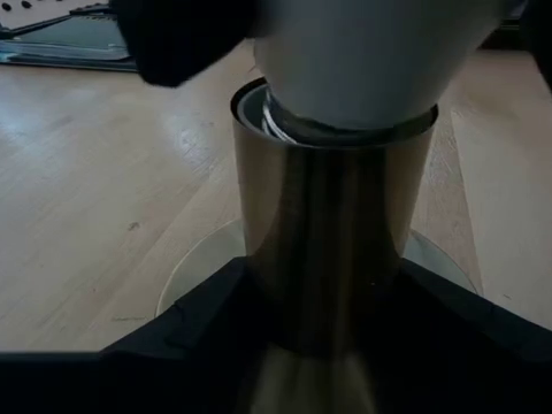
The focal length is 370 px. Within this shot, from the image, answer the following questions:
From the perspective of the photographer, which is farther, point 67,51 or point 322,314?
point 67,51

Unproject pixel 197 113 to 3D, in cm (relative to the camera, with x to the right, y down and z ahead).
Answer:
(-5.5, -6.6, 26.4)

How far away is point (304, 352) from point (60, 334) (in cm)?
8.4

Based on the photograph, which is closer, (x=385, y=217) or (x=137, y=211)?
(x=385, y=217)

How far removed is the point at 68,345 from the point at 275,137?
0.340 ft

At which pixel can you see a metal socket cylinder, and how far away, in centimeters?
[329,219], 7.1 centimeters

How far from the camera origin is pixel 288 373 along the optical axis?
3.84 inches

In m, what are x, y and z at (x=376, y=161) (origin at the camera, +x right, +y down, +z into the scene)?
(0.017, -0.008, 0.064)

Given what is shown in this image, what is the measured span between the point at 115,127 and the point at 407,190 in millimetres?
231

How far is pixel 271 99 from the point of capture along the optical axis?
6.7cm

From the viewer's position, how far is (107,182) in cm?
19.9

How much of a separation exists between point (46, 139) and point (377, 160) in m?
0.248

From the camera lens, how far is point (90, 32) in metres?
0.414

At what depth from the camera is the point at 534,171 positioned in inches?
7.32

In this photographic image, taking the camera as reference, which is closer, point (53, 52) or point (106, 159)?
point (106, 159)

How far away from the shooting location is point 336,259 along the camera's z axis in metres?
0.077

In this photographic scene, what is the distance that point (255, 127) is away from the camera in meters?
0.069

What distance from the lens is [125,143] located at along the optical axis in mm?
234
